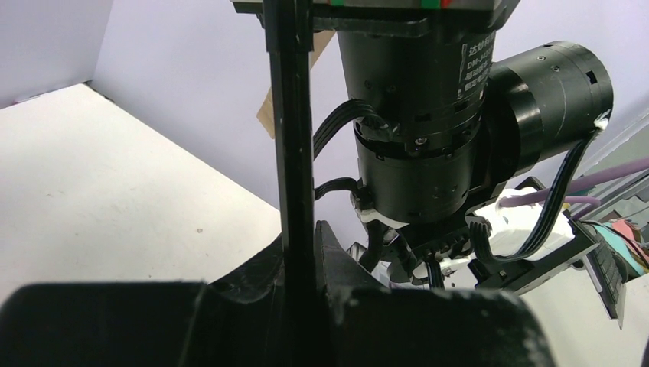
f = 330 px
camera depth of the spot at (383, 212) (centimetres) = 17.5
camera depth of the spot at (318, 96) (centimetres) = 71.0
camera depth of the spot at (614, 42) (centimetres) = 62.8
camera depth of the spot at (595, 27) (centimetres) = 62.0
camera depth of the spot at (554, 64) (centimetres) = 15.4
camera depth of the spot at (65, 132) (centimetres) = 60.2
